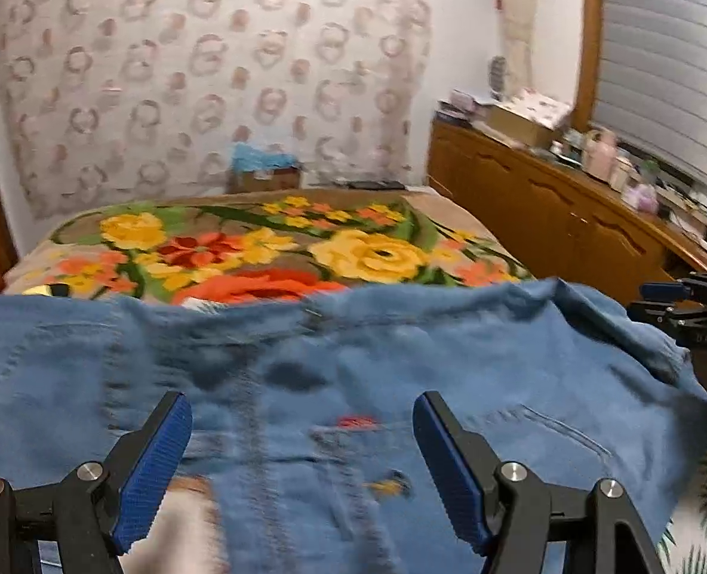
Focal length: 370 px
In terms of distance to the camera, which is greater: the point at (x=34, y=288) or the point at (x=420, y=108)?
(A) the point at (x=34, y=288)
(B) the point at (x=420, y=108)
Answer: (B) the point at (x=420, y=108)
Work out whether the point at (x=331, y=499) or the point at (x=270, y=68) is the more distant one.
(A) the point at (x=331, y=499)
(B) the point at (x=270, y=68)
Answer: (B) the point at (x=270, y=68)
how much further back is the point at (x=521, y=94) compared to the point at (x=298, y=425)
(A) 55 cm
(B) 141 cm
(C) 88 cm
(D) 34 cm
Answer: (B) 141 cm
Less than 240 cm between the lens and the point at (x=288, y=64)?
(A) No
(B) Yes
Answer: (B) Yes
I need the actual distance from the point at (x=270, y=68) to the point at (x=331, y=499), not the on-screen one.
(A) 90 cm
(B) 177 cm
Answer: (B) 177 cm
